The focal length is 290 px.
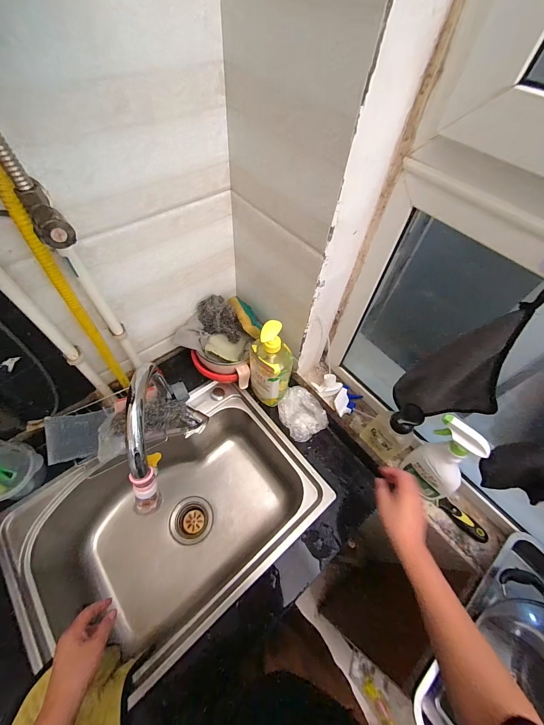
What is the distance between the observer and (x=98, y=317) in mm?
551

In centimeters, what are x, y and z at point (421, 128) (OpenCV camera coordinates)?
(18.8, -29.3, 36.1)

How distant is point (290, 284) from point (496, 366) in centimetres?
37.2

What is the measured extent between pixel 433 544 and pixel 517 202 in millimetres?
655

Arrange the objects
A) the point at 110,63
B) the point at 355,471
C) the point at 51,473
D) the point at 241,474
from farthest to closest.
the point at 355,471 → the point at 241,474 → the point at 51,473 → the point at 110,63

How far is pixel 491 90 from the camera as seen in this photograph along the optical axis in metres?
0.290

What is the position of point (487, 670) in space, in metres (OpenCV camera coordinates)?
(0.244, 0.349, 0.327)

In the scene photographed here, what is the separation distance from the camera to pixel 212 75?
16.30 inches

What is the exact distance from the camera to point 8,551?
0.550m

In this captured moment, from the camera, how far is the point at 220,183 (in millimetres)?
529

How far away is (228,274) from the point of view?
704 mm

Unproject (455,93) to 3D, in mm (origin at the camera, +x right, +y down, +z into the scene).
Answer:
(199, -292, 312)

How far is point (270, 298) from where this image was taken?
0.670 m

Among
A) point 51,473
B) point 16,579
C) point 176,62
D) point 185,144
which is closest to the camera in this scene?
point 176,62

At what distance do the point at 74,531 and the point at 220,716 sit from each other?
440mm

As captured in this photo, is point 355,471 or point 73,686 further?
point 355,471

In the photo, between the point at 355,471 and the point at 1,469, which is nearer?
the point at 1,469

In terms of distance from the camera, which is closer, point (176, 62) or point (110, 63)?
point (110, 63)

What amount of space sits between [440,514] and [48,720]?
712 mm

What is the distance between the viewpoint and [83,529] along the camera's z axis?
659mm

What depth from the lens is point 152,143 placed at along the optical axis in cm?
42.3

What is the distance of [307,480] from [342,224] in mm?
528

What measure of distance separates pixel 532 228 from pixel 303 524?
0.615 metres
